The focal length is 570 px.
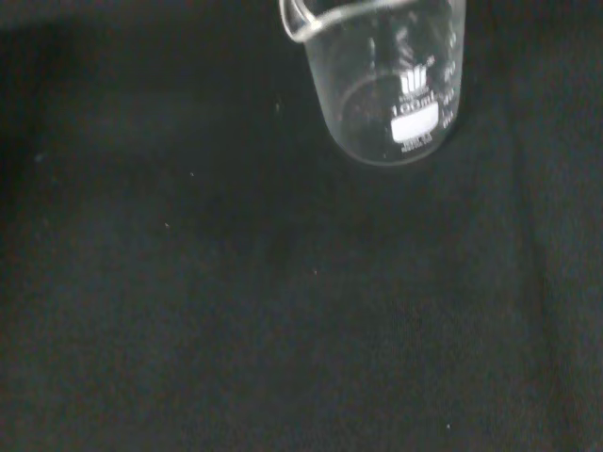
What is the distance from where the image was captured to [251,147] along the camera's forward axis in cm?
22.9

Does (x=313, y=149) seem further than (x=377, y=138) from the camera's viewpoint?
Yes

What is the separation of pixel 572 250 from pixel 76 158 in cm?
19.4

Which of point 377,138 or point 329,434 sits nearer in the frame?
point 329,434

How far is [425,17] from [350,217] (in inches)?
2.94

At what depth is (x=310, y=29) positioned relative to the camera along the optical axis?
157 millimetres

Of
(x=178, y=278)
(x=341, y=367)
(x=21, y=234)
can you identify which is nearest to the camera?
(x=341, y=367)

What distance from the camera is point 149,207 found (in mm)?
225

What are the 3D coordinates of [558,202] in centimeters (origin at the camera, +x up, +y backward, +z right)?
(0.8, -19.4, 8.5)

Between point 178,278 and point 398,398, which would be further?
point 178,278

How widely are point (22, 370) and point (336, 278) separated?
0.115 m

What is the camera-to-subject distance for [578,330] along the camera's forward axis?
0.174 m

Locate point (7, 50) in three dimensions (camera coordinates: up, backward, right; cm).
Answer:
(8.7, -28.5, -14.6)

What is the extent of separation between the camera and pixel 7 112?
0.866 ft

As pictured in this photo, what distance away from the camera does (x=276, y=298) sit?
197 mm

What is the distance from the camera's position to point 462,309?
184 millimetres

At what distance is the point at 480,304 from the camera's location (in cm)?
18.3

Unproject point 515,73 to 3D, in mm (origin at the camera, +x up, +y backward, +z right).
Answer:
(59, -221, 81)

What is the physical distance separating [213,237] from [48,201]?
0.075 meters

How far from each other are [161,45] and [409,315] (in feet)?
0.558

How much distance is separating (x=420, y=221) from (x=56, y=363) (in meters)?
0.136

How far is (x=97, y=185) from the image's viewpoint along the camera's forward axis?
235 mm

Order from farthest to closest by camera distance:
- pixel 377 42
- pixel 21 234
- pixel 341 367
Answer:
pixel 21 234 > pixel 341 367 > pixel 377 42
